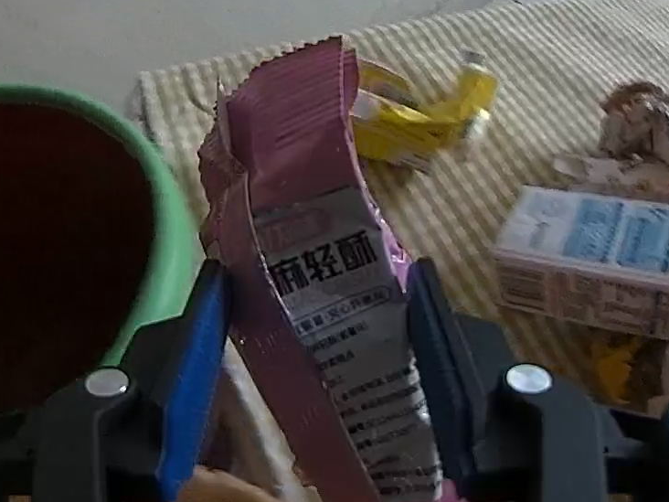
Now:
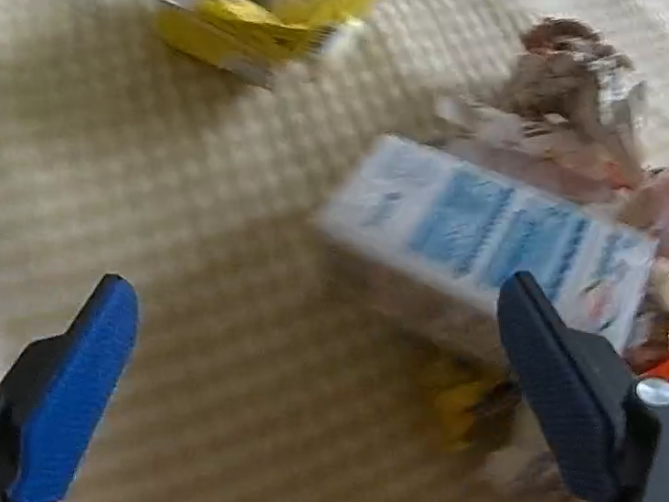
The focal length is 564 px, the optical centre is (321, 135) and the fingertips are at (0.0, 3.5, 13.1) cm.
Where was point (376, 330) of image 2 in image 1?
[544, 332]
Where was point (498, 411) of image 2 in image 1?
[648, 363]
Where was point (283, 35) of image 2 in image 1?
[437, 129]
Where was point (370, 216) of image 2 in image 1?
[530, 240]
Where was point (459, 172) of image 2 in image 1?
[584, 200]
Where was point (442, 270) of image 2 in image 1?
[591, 262]
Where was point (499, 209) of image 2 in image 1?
[618, 217]
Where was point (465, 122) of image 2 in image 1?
[576, 172]
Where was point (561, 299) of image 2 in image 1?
out of view
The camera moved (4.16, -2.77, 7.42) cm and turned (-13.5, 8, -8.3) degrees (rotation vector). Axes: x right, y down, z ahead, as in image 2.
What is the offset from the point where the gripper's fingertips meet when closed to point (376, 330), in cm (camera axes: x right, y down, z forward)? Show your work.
Match in image 1: (544, 332)
Lens distortion: too large to triangulate
Depth ≈ 21.0 cm
Right of the camera ≈ 2.2 cm
Down from the camera ≈ 7.6 cm
Offset = (right, down, depth) - fingertips = (2.2, 7.6, 21.0) - (0.0, 3.5, 13.1) = (2.2, 4.1, 7.9) cm
Between the fingers? no
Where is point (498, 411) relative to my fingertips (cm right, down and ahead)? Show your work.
Match in image 1: (648, 363)
Lens distortion: too large to triangulate
Depth ≈ 17.2 cm
Right of the camera ≈ 6.2 cm
Down from the camera ≈ 9.6 cm
Offset = (right, down, depth) - fingertips = (6.2, 9.6, 17.2) - (0.0, 3.5, 13.1) = (6.2, 6.1, 4.1) cm
Between the fingers? no
